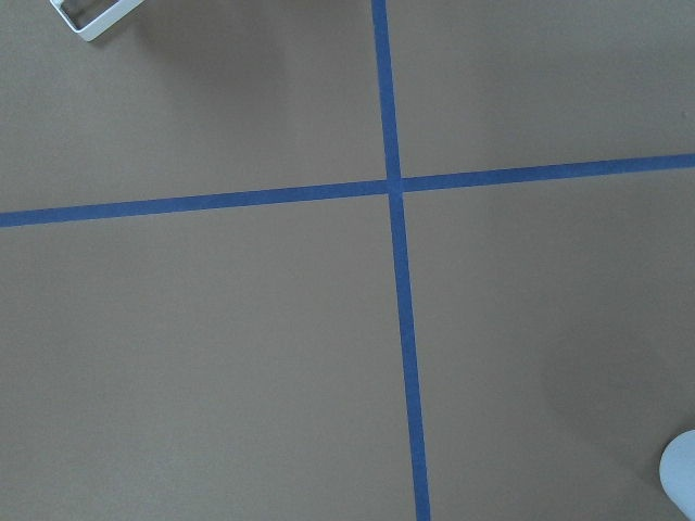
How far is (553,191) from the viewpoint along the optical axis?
0.35 m

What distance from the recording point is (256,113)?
35.1 centimetres

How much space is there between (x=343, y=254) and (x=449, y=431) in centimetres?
14.3

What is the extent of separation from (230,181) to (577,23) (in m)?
0.27

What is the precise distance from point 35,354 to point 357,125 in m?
0.28

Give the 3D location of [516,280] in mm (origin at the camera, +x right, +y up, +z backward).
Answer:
(117, -12, -350)

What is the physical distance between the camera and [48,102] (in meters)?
0.35

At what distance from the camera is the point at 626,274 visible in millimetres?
350

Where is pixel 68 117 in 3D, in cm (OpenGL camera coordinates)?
(-19.5, 10.2, -35.2)

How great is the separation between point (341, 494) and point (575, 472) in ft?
0.54

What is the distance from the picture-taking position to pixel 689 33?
0.35 meters

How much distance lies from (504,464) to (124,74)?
37.9cm

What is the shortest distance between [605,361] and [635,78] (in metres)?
0.20

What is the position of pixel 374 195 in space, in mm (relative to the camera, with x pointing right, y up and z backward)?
(18, 47, -351)

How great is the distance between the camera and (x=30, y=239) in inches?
13.88

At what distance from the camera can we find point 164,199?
35.2 centimetres

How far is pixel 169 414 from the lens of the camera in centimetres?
35.3

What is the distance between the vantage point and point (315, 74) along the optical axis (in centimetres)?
35.1
